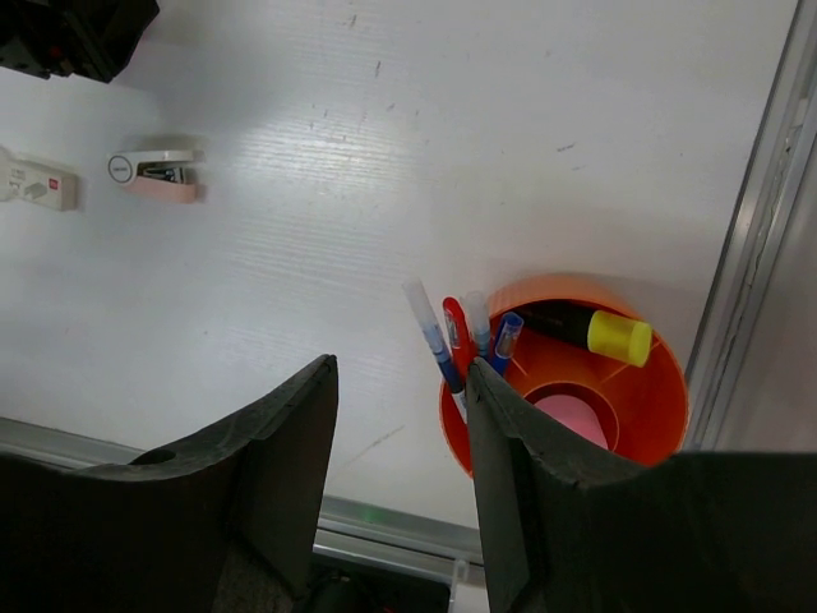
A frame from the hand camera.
so is the orange cup @ x=640, y=402 left of the tool tip or what
(Y/N) -> N
Which side of the fingers is the yellow cap @ x=617, y=337 on, and how far over? -> right by 11.9 centimetres
Along the gripper's pointing direction, how far is the fingertip plane from the yellow cap @ x=617, y=337? -> 8.9 centimetres
